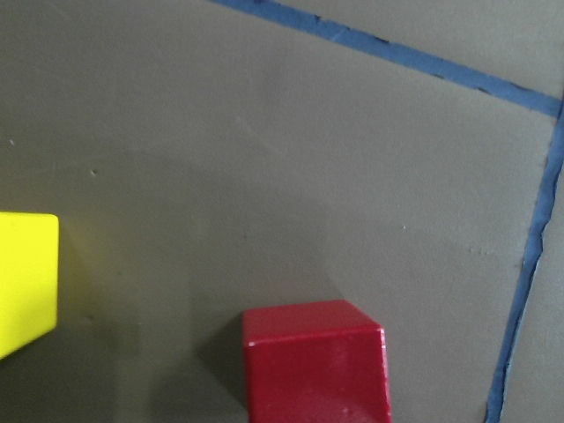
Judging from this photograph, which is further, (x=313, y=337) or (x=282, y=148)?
(x=282, y=148)

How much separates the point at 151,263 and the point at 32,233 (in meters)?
0.048

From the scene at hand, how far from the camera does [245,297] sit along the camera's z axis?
0.189 m

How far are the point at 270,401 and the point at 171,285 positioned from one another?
0.236 feet

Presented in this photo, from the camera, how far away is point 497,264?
0.666 feet

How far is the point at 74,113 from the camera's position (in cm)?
18.3

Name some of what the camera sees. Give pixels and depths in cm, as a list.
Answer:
- yellow block [27, 281]: 15.1 cm
- red block [317, 361]: 14.2 cm

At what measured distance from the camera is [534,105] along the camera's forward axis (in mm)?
208

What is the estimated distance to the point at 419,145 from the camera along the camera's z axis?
0.657 feet

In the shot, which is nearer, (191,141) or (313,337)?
(313,337)

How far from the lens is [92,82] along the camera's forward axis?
18.4 cm

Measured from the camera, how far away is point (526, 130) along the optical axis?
0.678ft

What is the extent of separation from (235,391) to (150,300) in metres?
0.057

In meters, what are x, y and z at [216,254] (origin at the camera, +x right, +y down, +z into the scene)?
(-0.030, 0.018, 0.188)

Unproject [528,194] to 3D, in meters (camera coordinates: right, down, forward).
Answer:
(0.124, -0.010, 0.206)

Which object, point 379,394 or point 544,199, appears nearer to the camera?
point 379,394

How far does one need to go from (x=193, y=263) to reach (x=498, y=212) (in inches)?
5.93

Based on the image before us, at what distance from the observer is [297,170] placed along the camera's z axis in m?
0.193
